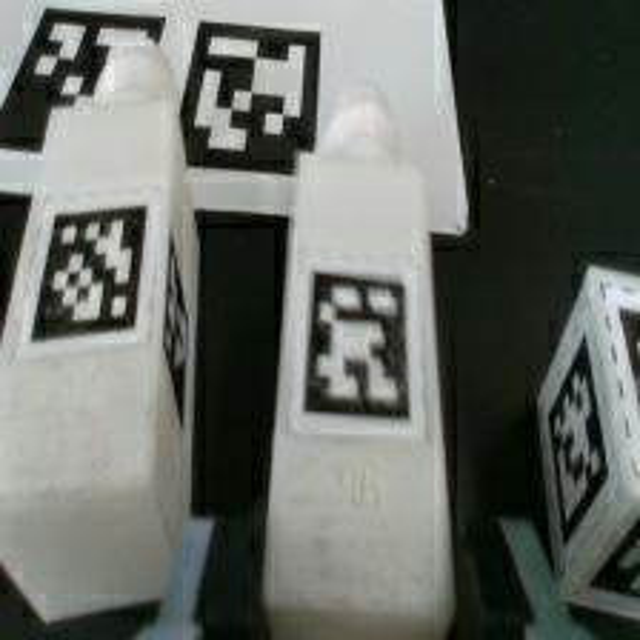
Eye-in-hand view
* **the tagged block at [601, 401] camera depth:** 9 centimeters
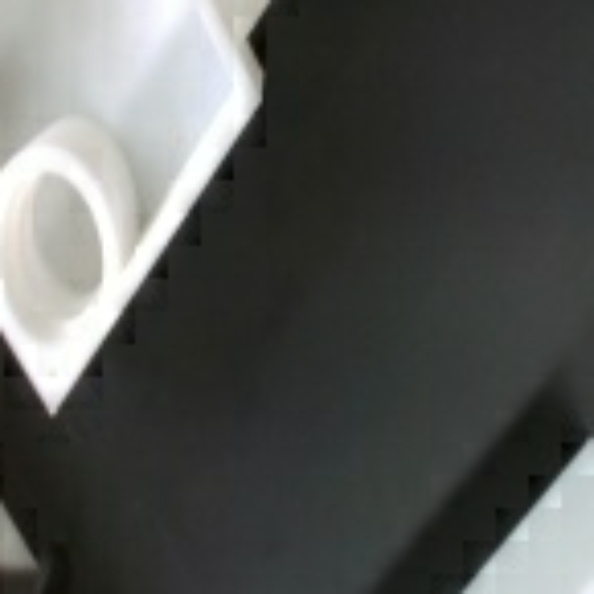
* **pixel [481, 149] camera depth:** 19 centimeters
